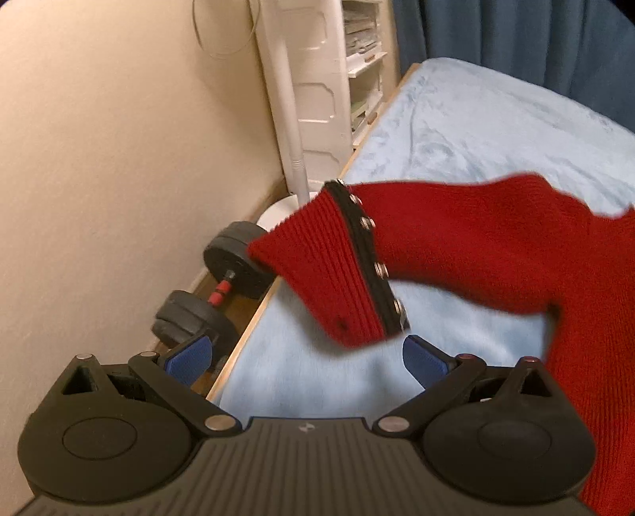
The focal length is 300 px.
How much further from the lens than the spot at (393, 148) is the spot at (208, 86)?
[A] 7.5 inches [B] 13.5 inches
A
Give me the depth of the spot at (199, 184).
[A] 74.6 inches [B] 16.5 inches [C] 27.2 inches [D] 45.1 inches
C
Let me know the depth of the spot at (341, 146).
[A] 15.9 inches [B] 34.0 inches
B
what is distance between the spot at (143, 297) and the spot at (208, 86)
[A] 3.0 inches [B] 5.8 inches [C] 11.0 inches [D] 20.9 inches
D
